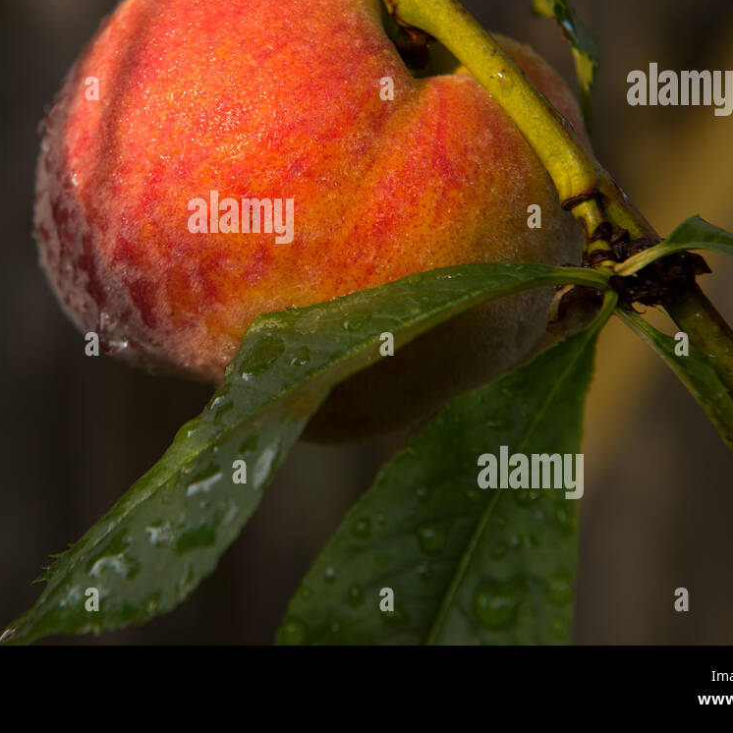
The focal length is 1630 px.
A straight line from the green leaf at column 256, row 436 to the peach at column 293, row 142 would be 40 mm long.
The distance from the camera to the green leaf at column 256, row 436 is 171 mm.
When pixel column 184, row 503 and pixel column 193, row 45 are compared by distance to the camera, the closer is pixel column 184, row 503.
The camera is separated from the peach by 194 mm.
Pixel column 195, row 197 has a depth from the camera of 198 mm.
